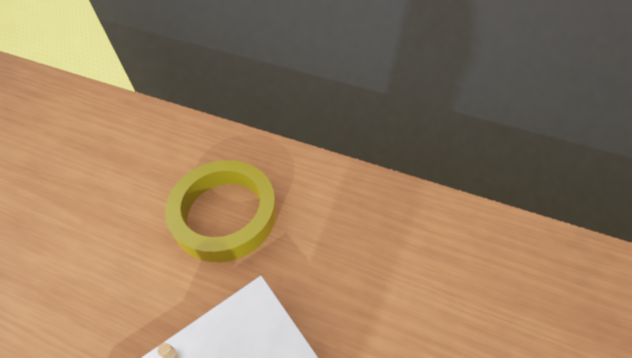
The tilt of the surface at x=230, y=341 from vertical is 90°.
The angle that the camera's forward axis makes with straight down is 36°.
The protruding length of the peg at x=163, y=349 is 1.4 cm.
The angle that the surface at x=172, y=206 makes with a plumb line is 90°.
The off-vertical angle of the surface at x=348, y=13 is 0°.
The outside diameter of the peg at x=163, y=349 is 0.9 cm.
